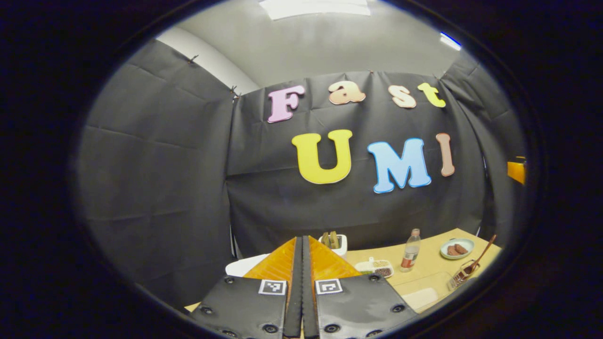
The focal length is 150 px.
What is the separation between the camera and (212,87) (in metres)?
0.902

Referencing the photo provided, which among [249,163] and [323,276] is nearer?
[323,276]

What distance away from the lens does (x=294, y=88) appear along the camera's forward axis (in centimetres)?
105.0

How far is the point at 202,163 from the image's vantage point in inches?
32.89

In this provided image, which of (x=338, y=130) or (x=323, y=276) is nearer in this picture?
(x=323, y=276)

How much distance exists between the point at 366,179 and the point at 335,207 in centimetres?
24.4

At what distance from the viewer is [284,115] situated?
101.4 centimetres

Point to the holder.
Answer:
[460, 279]

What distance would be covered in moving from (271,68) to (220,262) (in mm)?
3370

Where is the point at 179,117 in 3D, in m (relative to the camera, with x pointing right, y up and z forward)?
(-0.743, 0.366, 0.626)

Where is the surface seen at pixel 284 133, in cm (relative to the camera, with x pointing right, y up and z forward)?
(-12.1, 29.2, 97.7)

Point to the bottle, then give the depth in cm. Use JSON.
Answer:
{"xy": [411, 256], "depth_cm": 35.9}

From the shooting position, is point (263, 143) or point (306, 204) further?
point (263, 143)

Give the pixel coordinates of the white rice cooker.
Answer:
(240,266)

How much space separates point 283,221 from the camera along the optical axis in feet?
2.841

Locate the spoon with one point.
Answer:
(486, 248)

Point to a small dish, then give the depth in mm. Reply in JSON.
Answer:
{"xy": [377, 267], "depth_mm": 468}

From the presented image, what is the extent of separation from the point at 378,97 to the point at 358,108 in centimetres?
20.4

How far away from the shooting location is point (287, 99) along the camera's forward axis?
104.3cm

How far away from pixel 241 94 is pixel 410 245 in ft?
5.992

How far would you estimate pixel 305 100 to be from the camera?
0.993 m

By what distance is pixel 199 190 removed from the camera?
0.780m
